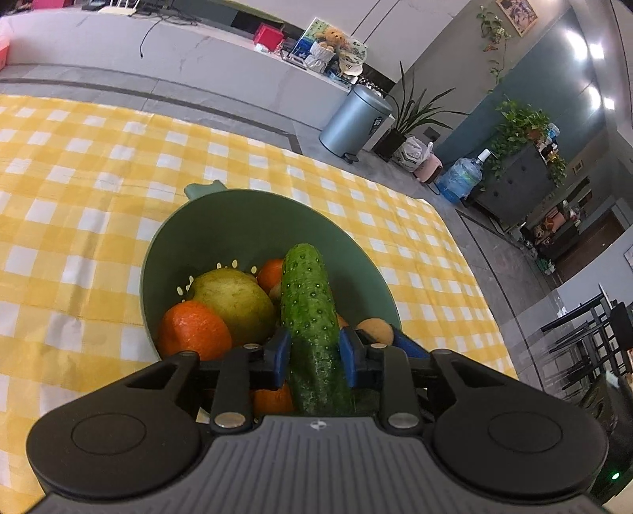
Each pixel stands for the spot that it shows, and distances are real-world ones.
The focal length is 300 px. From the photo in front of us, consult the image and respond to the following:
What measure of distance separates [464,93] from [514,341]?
1.917 m

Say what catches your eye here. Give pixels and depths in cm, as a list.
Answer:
- cucumber [309, 308]: 15.4 cm
- pear [234, 301]: 18.2 cm
- green bowl [257, 222]: 24.0 cm

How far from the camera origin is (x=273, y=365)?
0.327 ft

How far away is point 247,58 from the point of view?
46.33 inches

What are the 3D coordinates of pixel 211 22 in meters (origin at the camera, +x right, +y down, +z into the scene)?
(-0.584, -1.346, 1.137)

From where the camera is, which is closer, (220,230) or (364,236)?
(220,230)

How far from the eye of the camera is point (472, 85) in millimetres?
1789

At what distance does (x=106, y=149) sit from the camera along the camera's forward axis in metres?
0.254

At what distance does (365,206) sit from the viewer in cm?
48.1

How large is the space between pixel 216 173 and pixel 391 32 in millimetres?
1811

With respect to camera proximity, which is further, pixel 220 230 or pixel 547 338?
pixel 547 338

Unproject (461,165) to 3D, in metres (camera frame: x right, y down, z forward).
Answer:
(1.220, -0.845, 2.181)

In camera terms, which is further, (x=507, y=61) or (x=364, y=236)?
(x=507, y=61)

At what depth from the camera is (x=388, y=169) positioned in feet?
6.271

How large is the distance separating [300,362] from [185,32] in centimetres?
153.2

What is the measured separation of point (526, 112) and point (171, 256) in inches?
118.46

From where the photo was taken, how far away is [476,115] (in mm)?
2037

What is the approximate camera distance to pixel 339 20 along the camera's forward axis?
4.193 feet
